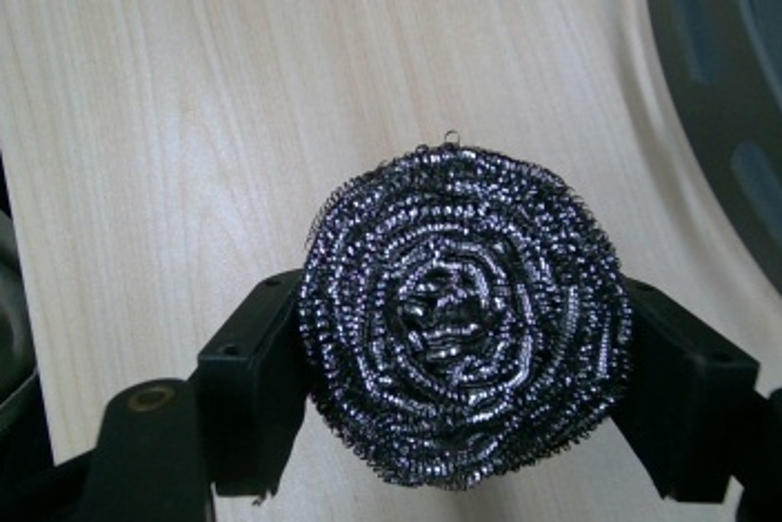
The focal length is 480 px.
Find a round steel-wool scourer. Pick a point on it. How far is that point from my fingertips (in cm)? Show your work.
Where the fingertips would meet: pixel (441, 294), depth ≈ 11.2 cm
Round steel-wool scourer: pixel (465, 305), depth ≈ 6.3 cm
Ahead = object depth − fingertip depth = 6.3 − 11.2 = -4.9 cm
Right of the fingertips ≈ -0.1 cm
Down from the fingertips ≈ -0.1 cm
Distance = √(ahead² + right² + down²) = √((-4.9)² + (-0.1)² + (-0.1)²) = 4.9 cm
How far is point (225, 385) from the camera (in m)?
0.065
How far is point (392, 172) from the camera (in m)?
0.070
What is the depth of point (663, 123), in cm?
16.5
